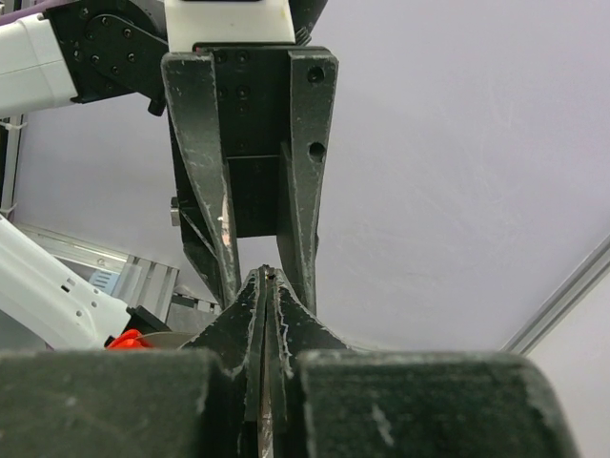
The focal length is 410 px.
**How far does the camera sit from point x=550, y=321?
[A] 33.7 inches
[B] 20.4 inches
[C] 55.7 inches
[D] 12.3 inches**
[A] 33.7 inches

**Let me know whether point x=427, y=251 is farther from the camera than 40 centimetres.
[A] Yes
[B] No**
[A] Yes

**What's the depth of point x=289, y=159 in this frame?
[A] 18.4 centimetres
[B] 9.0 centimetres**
[A] 18.4 centimetres

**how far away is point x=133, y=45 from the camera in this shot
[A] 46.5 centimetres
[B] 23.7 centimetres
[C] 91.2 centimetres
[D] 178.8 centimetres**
[B] 23.7 centimetres

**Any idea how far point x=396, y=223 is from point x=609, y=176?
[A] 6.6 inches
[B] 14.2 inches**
[B] 14.2 inches

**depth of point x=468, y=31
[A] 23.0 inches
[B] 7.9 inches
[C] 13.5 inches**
[A] 23.0 inches

